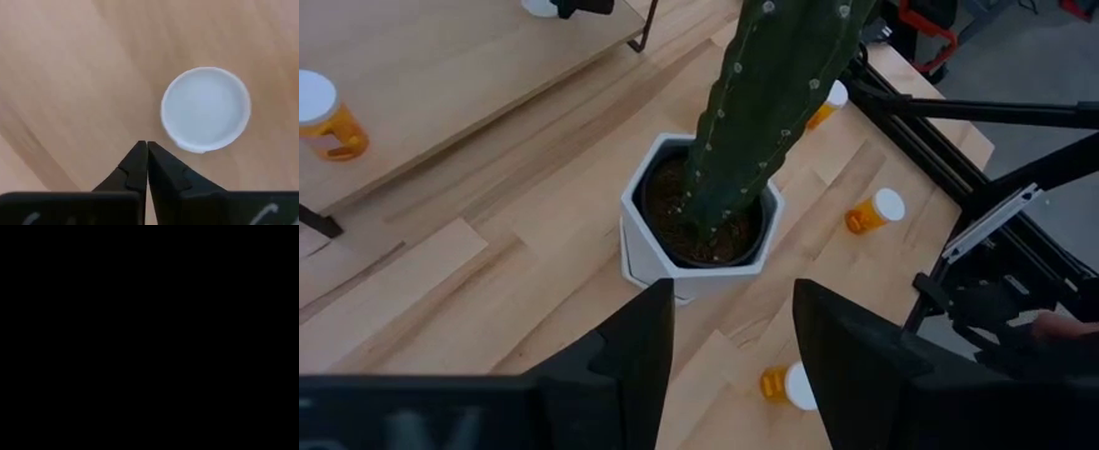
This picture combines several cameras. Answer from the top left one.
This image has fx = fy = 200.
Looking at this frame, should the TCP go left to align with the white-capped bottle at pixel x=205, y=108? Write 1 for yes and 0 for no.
0
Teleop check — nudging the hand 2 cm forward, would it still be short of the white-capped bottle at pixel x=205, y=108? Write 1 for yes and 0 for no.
0
